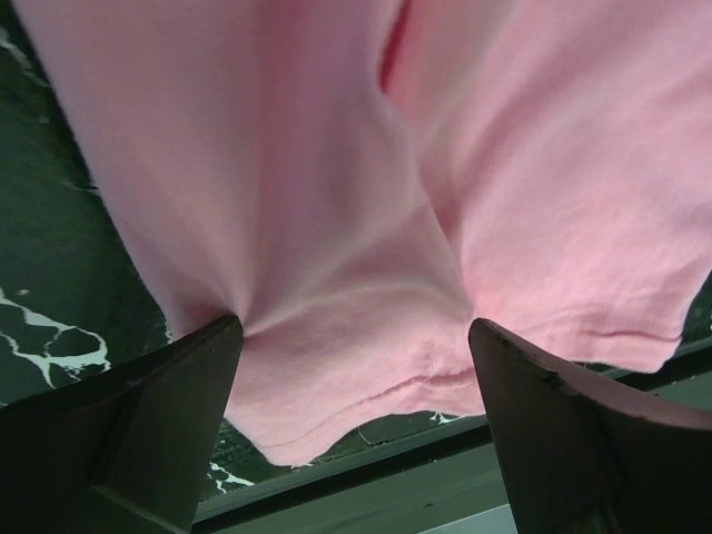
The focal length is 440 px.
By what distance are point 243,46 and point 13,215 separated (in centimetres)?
7.2

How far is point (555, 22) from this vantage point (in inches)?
4.24

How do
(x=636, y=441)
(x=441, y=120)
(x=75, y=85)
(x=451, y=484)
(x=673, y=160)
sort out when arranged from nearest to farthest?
(x=636, y=441) → (x=75, y=85) → (x=441, y=120) → (x=673, y=160) → (x=451, y=484)

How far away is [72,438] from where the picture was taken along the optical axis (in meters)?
0.07

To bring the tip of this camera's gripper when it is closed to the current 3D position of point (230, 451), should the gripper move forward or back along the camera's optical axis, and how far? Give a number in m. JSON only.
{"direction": "forward", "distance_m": 0.059}

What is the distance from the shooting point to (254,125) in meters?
0.11

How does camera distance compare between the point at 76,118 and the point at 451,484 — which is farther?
the point at 451,484

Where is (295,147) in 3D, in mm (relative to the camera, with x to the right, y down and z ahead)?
(-16, -32, 112)

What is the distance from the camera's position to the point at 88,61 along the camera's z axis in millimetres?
89

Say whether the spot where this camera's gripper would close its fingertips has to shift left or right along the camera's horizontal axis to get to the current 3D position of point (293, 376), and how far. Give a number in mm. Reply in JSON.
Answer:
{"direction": "left", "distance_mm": 22}

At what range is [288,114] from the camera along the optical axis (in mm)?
107

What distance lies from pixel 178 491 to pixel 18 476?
0.173 ft

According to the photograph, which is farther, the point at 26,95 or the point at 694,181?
the point at 694,181

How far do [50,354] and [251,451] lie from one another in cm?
10.5

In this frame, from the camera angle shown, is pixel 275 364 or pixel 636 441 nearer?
pixel 636 441

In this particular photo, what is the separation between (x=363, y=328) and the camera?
0.15 metres

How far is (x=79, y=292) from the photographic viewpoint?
5.04 inches

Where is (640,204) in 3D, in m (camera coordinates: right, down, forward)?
(0.101, -0.024, 0.154)

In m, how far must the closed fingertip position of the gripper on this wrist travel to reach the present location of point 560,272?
0.08

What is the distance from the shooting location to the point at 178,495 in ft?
0.34

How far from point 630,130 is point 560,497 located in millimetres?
113

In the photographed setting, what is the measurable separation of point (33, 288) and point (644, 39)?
183mm

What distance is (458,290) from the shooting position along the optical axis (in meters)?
0.15

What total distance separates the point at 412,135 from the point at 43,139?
0.09 m

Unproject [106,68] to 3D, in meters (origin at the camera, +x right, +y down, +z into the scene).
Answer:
(-0.053, -0.043, 0.091)

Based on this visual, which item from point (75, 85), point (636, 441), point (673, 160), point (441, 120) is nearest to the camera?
point (636, 441)

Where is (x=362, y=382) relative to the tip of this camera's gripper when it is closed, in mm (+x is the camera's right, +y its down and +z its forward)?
(4, 26, 28)
